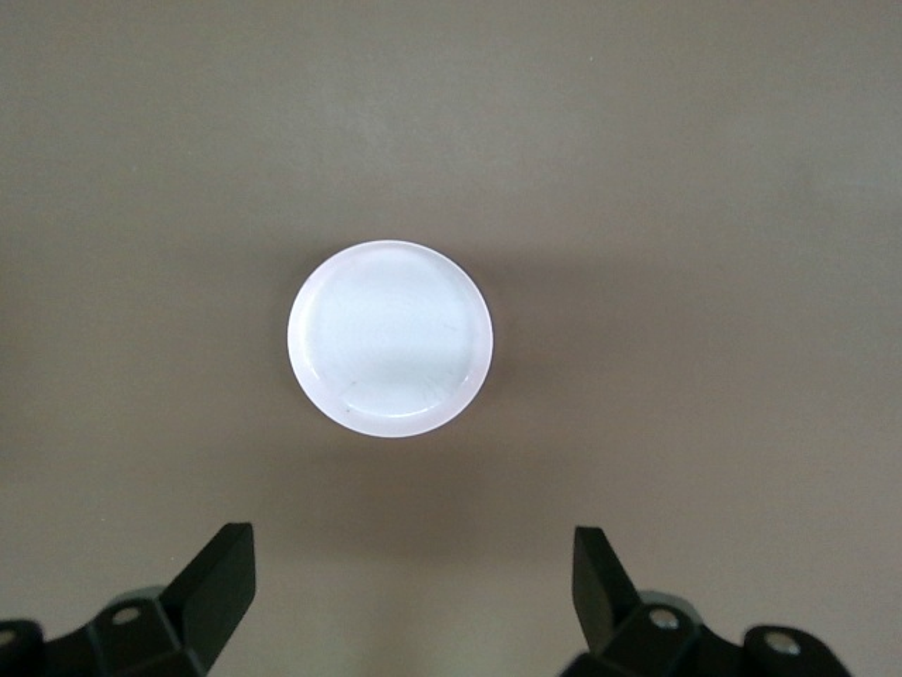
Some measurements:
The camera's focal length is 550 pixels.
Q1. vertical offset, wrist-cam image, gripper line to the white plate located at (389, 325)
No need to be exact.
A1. 3 centimetres up

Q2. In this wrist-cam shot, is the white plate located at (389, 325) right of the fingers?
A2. no

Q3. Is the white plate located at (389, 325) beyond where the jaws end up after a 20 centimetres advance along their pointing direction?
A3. yes

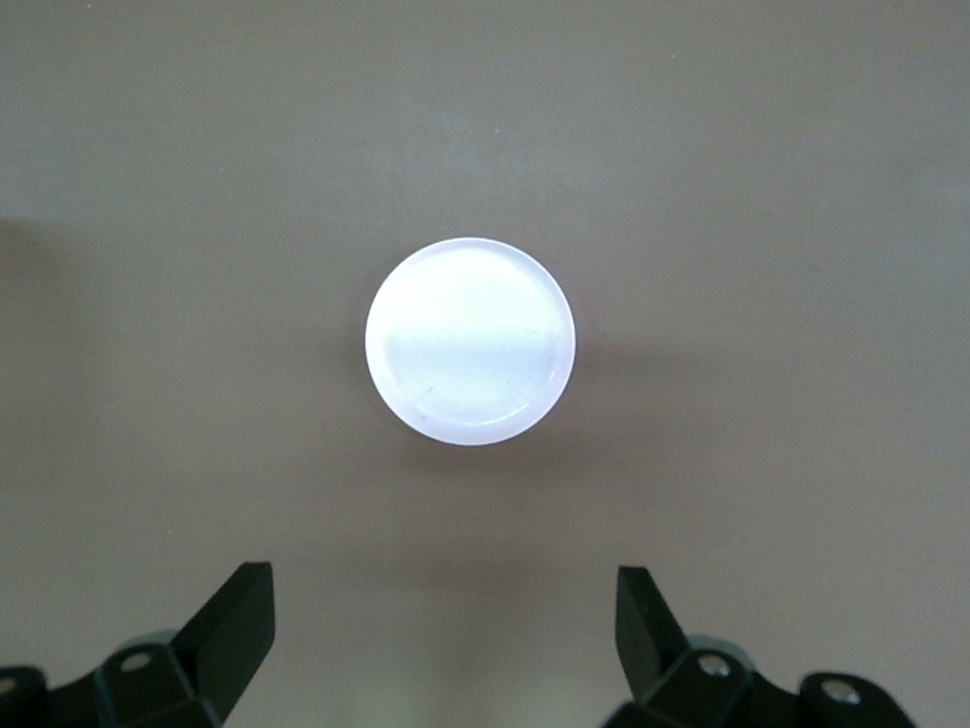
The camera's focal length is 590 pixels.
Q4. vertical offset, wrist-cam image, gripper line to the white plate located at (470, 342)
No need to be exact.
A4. 4 centimetres up

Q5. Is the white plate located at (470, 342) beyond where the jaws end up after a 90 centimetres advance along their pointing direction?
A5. no

